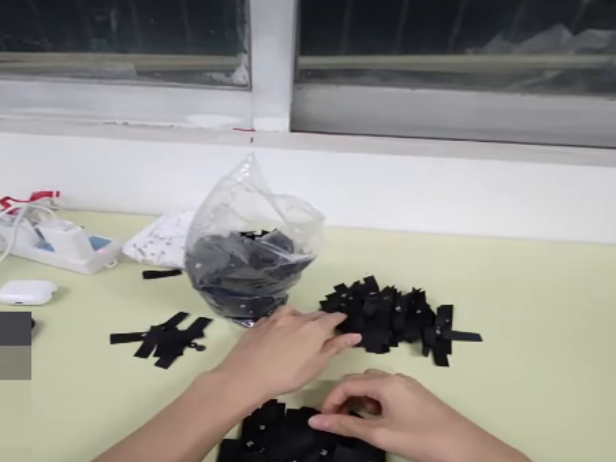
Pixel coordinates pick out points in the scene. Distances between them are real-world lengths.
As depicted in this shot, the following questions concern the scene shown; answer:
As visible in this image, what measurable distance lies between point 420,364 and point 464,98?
46.8 centimetres

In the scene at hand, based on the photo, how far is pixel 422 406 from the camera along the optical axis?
11.69 inches

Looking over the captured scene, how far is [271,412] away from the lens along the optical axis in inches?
13.47

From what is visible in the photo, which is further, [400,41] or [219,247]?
[400,41]

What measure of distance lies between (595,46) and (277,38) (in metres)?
0.504

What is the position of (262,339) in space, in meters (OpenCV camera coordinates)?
(-0.037, 0.120, 0.340)

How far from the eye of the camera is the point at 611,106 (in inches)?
24.41

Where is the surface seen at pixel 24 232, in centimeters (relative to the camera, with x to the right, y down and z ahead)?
(-35.4, 0.3, 52.9)

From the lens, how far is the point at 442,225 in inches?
26.14

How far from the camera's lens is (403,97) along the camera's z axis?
2.094ft

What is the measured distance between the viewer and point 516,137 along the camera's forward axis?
2.085ft

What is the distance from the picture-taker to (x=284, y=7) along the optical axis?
53.5 cm

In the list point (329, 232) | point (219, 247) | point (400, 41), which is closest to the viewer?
point (219, 247)

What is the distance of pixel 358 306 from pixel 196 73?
17.22 inches

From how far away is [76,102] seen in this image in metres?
0.627

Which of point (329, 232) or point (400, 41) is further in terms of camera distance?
point (400, 41)

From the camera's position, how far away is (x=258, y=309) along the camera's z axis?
44.3 cm

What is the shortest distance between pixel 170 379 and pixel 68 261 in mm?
248

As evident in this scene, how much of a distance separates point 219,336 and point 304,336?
0.126m

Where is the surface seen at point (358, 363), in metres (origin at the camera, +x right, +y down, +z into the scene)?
(0.051, 0.174, 0.401)

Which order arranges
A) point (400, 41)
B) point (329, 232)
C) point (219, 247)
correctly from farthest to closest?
1. point (400, 41)
2. point (329, 232)
3. point (219, 247)

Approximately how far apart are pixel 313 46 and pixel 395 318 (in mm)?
1042
